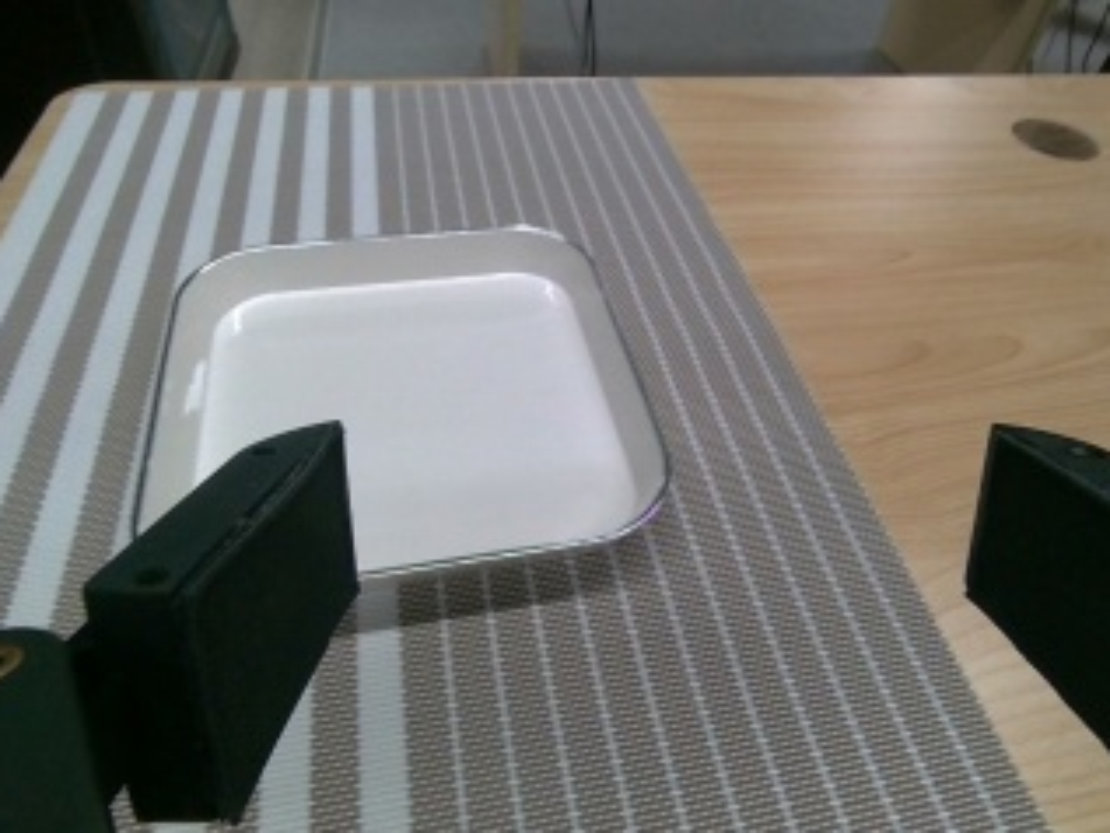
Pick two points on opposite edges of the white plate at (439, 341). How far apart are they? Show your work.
True size ≈ 15.0 cm
Edge pixels: (151, 423), (640, 388)
Size in pixels = √((640 − 151)² + (423 − 388)²) = 490 px
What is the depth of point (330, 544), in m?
0.082
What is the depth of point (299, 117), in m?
0.388
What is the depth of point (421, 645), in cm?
20.4
